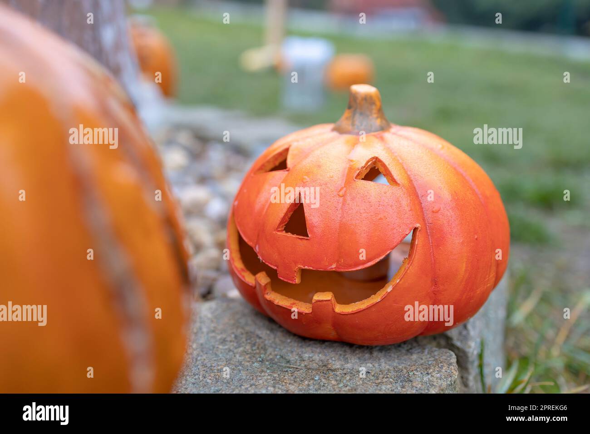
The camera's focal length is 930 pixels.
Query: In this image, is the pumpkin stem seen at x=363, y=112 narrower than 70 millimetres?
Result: yes
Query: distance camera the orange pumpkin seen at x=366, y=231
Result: The camera sees the orange pumpkin seen at x=366, y=231 at a depth of 528 millimetres.
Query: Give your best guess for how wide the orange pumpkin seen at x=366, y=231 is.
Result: The estimated width of the orange pumpkin seen at x=366, y=231 is 165 millimetres.
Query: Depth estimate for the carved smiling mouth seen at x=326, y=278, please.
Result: From the lens, the carved smiling mouth seen at x=326, y=278 is about 600 millimetres away.
